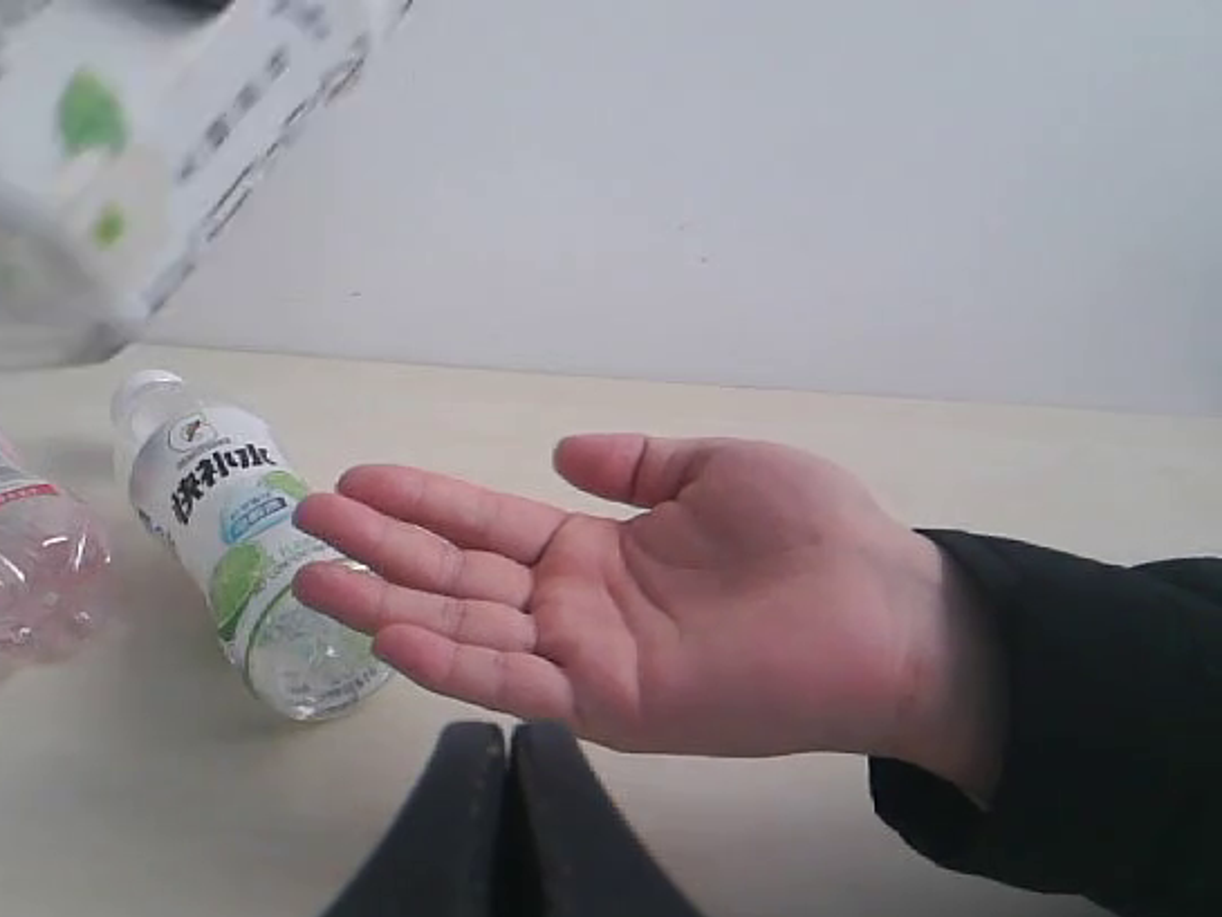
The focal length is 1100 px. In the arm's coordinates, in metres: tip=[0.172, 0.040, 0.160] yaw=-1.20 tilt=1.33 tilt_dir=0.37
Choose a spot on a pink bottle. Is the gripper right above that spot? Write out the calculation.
Pink bottle: pixel (1, 552)
Where the gripper would land: below the image
Offset right in the image: about -0.167 m
Offset up in the image: about 0.228 m
Image right, in the arm's axes = (cos(yaw), sin(yaw)) = (cos(-1.20), sin(-1.20)) = (0.362, -0.932)
Image up, in the arm's axes = (-sin(yaw), cos(yaw)) = (0.932, 0.362)
Move = offset right * image right + offset up * image up = -0.167 * (0.362, -0.932) + 0.228 * (0.932, 0.362) = (0.152, 0.238) m
Target = tip + move = (0.172, 0.040) + (0.152, 0.238) = (0.324, 0.278) m
Length of the move = sqrt(0.152^2 + 0.238^2) = 0.282 m
Lined up (within 0.02 m)? 0.282 >= 0.02, so no
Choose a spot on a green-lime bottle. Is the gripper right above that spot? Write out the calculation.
Green-lime bottle: pixel (247, 561)
Where the gripper would land: below the image
Offset right in the image: about -0.082 m
Offset up in the image: about 0.227 m
Image right, in the arm's axes = (cos(yaw), sin(yaw)) = (cos(-1.20), sin(-1.20)) = (0.362, -0.932)
Image up, in the arm's axes = (-sin(yaw), cos(yaw)) = (0.932, 0.362)
Move = offset right * image right + offset up * image up = -0.082 * (0.362, -0.932) + 0.227 * (0.932, 0.362) = (0.182, 0.159) m
Target = tip + move = (0.172, 0.040) + (0.182, 0.159) = (0.354, 0.199) m
Length of the move = sqrt(0.182^2 + 0.159^2) = 0.242 m
Lined up (within 0.02 m)? 0.242 >= 0.02, so no
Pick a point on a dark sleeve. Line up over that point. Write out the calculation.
Dark sleeve: pixel (1068, 716)
Where the gripper would land: below the image
Offset right in the image: about 0.123 m
Offset up in the image: about 0.087 m
Image right, in the arm's axes = (cos(yaw), sin(yaw)) = (cos(-1.20), sin(-1.20)) = (0.362, -0.932)
Image up, in the arm's axes = (-sin(yaw), cos(yaw)) = (0.932, 0.362)
Move = offset right * image right + offset up * image up = 0.123 * (0.362, -0.932) + 0.087 * (0.932, 0.362) = (0.126, -0.083) m
Target = tip + move = (0.172, 0.040) + (0.126, -0.083) = (0.298, -0.043) m
Length of the move = sqrt(0.126^2 + (-0.083)^2) = 0.151 m
Lined up before moving (within 0.02 m)? 0.151 >= 0.02, so no
